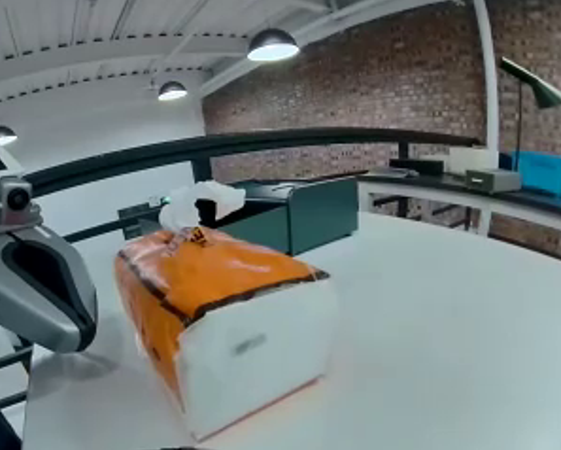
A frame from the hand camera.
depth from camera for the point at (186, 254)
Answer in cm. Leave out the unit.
15.0
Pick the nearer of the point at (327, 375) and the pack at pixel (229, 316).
pack at pixel (229, 316)
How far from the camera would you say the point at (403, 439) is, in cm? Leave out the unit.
12.6
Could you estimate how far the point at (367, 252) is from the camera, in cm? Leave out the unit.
38.9
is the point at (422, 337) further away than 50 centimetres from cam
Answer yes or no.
No.
